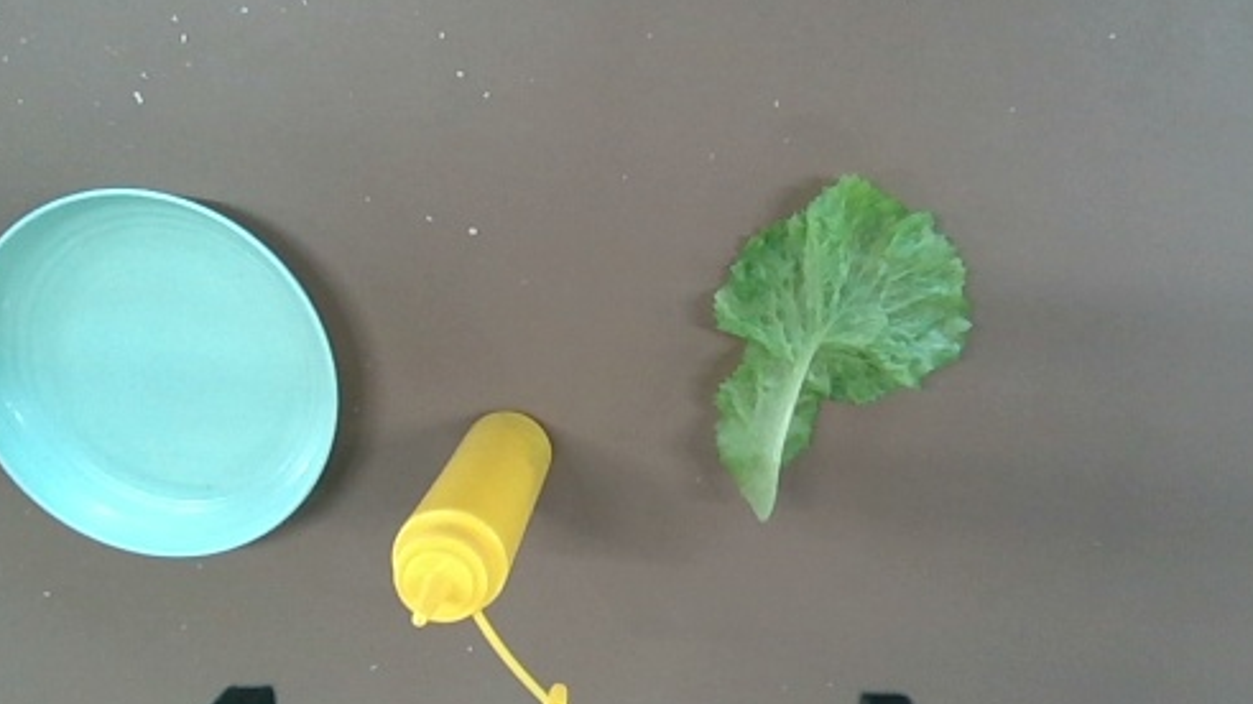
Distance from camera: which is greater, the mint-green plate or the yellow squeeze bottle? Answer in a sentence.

The mint-green plate is further.

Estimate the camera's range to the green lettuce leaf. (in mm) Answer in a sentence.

The camera is 483mm from the green lettuce leaf.

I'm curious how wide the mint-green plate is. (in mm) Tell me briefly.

About 196mm.

